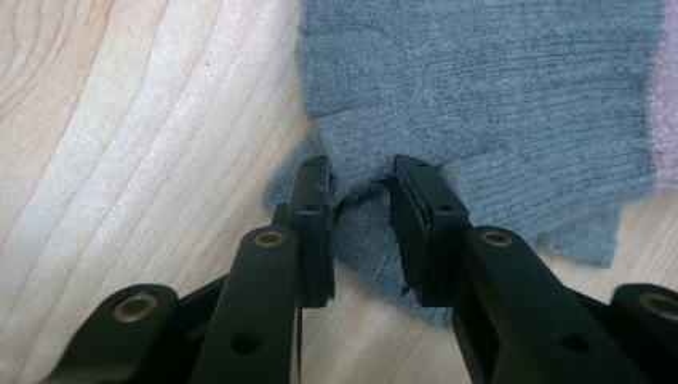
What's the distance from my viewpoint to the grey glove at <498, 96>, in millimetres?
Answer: 101 millimetres
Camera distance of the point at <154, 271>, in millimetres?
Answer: 110 millimetres
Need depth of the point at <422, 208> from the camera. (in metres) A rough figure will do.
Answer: 0.08 metres
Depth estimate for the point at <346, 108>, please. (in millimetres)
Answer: 97 millimetres
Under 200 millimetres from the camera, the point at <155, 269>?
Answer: yes
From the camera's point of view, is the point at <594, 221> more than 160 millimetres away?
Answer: no
